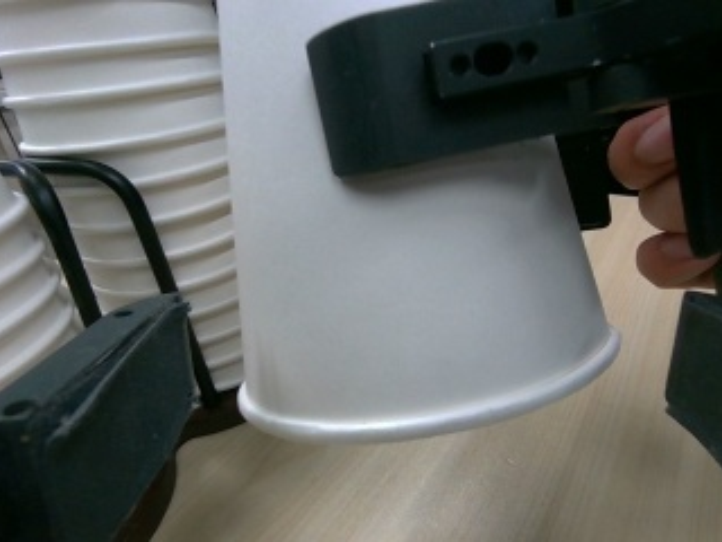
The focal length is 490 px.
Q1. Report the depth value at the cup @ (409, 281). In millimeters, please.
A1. 72 millimeters

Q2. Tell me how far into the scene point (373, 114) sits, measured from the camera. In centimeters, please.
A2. 6.4 centimeters

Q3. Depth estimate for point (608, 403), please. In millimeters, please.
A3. 217 millimeters

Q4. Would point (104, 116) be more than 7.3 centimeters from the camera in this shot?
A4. Yep

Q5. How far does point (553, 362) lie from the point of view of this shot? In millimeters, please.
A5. 78 millimeters

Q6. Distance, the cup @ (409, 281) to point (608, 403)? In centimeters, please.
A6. 18.9 centimeters

